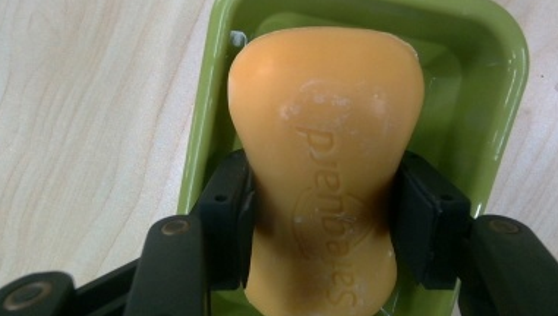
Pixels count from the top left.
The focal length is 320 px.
Any idea how far the spot at pixel column 56, row 123 is from the green soap dish at pixel column 492, row 65? Approximately 16.3 cm.
From where this photo was taken, how far away is the green soap dish at pixel column 492, row 65? Approximately 8.9 cm.
Depth estimate for the spot at pixel column 56, row 123, please. Approximately 13.6 cm.
which is nearer, the spot at pixel column 136, row 70 or the spot at pixel column 97, row 286 The spot at pixel column 97, row 286.
Please estimate how far the spot at pixel column 134, row 117 lies from the spot at pixel column 136, row 70. Approximately 1.9 cm.
